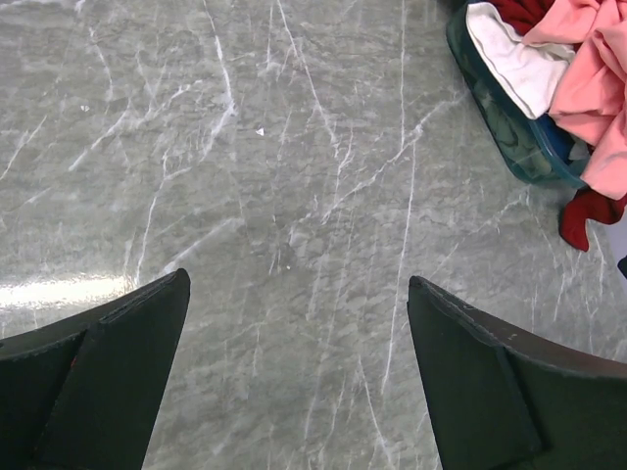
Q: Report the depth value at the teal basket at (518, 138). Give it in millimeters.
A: ~559 mm
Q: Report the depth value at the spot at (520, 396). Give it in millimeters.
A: ~69 mm
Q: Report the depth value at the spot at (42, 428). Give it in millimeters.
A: ~71 mm
